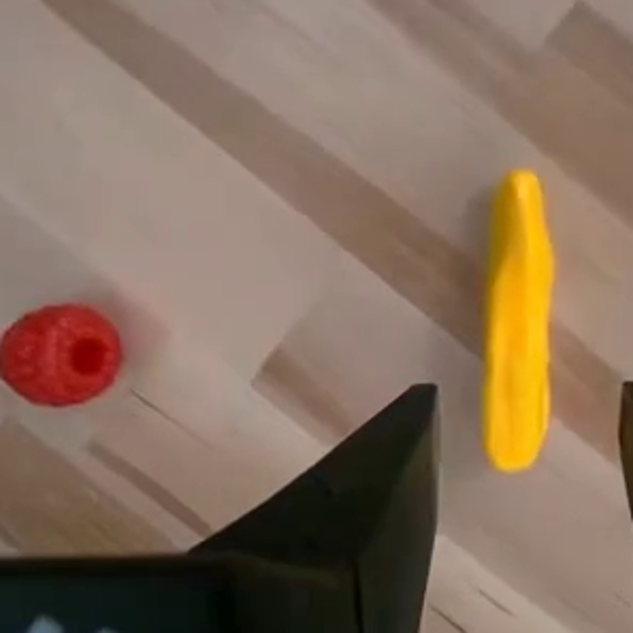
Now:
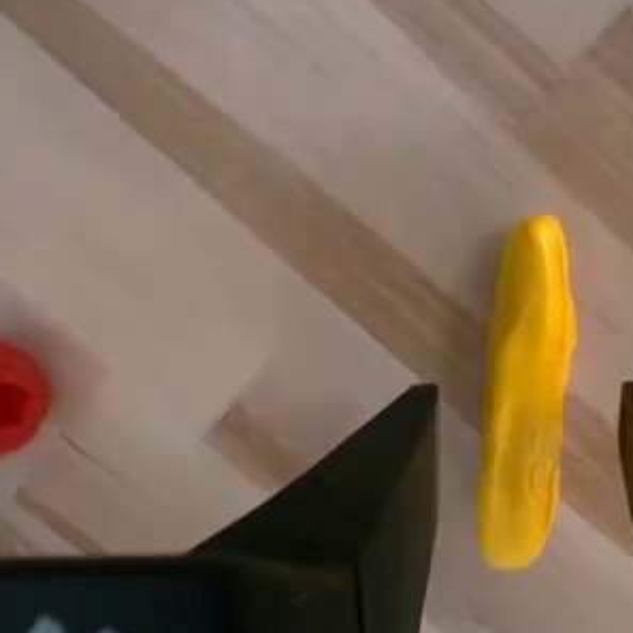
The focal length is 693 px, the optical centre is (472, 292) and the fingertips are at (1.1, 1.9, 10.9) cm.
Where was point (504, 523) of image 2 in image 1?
[504, 430]
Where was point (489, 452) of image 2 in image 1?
[488, 372]
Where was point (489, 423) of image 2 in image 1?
[486, 349]
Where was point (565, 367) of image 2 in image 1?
[547, 297]
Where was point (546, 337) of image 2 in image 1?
[530, 274]
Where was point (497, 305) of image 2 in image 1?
[489, 250]
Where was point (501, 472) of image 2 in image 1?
[499, 388]
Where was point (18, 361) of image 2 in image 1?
[96, 322]
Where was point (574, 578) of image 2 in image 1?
[566, 484]
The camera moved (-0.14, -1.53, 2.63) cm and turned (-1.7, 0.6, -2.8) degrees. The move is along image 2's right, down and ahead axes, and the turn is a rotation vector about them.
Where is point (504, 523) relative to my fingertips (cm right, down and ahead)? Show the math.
Same point in image 1: (504, 430)
Lens distortion: small
Without the rotation = (504, 430) rotated by (1.7, -0.6, 2.8) degrees = (490, 410)
Shift in y = 410 - 523 = -113 px
Pixels from centre = 410 - 292 = 118 px
Depth = (focal length · move down - pixels from centre · move ahead) / shift = (693 · (-1.53) - 118 · 2.63) / (-113) = (-1060.29 - 310.34) / (-113) = -1370.63 / (-113) = 12.1 cm
Right of the camera = (x - centre x) · depth / focal length = (504 - 472) · 12.1 / 693 = 0.6 cm
Down from the camera = (y - centre y) · depth / focal length = (523 - 292) · 12.1 / 693 = 4.0 cm
From the fingertips = (right, down, depth) - fingertips = (0.6, 4.0, 12.1) - (1.1, 1.9, 10.9) = (-0.5, 2.1, 1.2) cm
Between the fingers? no
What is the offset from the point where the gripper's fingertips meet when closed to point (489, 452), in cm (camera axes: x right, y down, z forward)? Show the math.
Same point in image 1: (488, 372)
Lens distortion: small
Without the rotation = (488, 372) rotated by (1.7, -0.6, 2.8) degrees = (477, 352)
Shift in y = 352 - 452 = -100 px
Pixels from centre = 352 - 292 = 60 px
Depth = (focal length · move down - pixels from centre · move ahead) / shift = (693 · (-1.53) - 60 · 2.63) / (-100) = (-1060.29 - 157.8) / (-100) = -1218.09 / (-100) = 12.2 cm
Right of the camera = (x - centre x) · depth / focal length = (489 - 472) · 12.2 / 693 = 0.3 cm
Down from the camera = (y - centre y) · depth / focal length = (452 - 292) · 12.2 / 693 = 2.8 cm
From the fingertips = (right, down, depth) - fingertips = (0.3, 2.8, 12.2) - (1.1, 1.9, 10.9) = (-0.8, 0.9, 1.3) cm
Between the fingers? maybe
